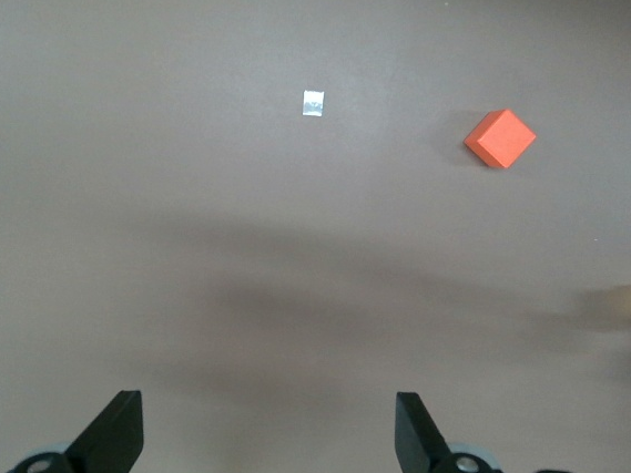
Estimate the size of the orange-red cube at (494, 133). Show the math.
Real span ≈ 6.2 cm
Edge pixels: (482, 121), (518, 157)
Span in the image = √((518 − 482)² + (157 − 121)²) = 51 px
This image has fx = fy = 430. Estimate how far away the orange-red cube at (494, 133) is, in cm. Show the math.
Depth = focal length × real span / span in the image = 430 × 6.2 / 51 = 52.3 cm
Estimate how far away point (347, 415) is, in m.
0.625
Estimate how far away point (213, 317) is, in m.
0.600
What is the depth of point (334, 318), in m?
0.596
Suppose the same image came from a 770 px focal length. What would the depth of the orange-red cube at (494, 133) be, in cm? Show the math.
Depth = focal length × real span / span in the image = 770 × 6.2 / 51 = 93.6 cm
